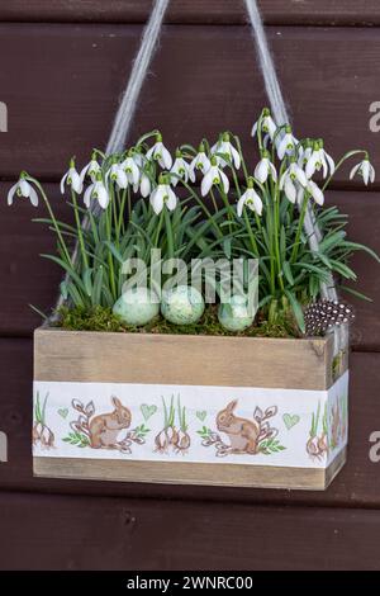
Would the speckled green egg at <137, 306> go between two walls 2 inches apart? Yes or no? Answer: Yes.
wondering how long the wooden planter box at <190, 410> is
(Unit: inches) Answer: 9.8 inches.
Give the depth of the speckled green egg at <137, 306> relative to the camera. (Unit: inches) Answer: 50.4 inches.
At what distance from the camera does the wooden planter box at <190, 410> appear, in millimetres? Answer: 1275 millimetres.
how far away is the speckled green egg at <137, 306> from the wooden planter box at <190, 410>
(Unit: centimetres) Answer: 9.4 centimetres.
